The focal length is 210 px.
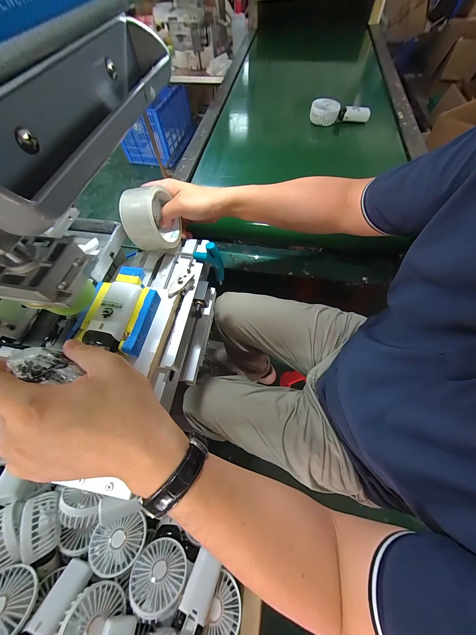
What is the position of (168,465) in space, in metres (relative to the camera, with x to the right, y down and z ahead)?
(-0.056, 0.120, 0.171)

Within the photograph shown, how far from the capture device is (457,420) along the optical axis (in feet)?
0.54

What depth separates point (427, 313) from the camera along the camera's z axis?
22.4cm

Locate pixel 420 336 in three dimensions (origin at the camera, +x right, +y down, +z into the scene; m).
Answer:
(0.197, 0.020, 0.229)

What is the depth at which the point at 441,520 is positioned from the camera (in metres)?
0.18

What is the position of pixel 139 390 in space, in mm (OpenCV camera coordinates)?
(-87, 65, 188)

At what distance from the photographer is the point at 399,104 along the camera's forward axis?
29.38 inches

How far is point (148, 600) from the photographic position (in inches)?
12.96

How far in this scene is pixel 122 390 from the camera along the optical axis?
17.8 cm

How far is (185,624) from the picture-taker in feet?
1.03

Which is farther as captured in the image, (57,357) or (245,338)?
(245,338)

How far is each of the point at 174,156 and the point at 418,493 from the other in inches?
96.12

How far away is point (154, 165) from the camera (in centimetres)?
184.6

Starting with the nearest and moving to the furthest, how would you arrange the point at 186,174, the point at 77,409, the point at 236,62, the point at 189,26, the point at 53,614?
1. the point at 77,409
2. the point at 53,614
3. the point at 186,174
4. the point at 189,26
5. the point at 236,62

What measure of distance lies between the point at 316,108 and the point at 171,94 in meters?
1.54

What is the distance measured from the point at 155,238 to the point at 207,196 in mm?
113

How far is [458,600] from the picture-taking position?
0.429ft

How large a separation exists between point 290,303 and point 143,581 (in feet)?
1.90

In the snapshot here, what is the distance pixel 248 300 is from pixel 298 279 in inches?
8.20

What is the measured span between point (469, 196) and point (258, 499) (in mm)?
353

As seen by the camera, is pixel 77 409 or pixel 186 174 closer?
pixel 77 409

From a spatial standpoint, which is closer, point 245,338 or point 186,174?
point 245,338

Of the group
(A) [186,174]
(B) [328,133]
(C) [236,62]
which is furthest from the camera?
(C) [236,62]
